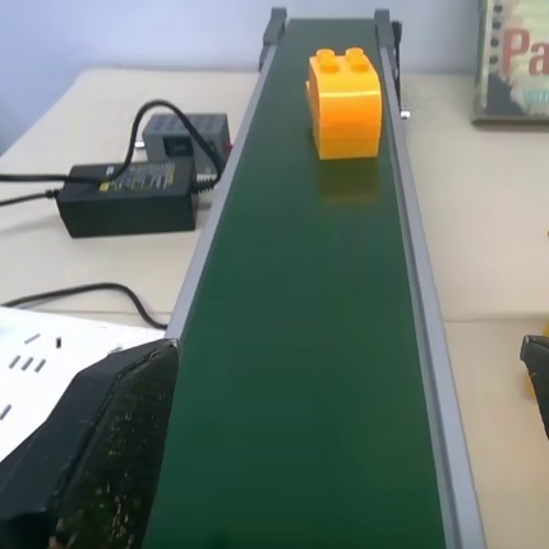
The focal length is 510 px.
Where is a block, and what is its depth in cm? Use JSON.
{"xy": [346, 104], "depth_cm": 25.1}
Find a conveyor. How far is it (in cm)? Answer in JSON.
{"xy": [312, 384], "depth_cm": 15.7}
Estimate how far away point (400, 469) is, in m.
0.135
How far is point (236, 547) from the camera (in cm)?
11.9
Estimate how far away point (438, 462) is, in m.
0.137
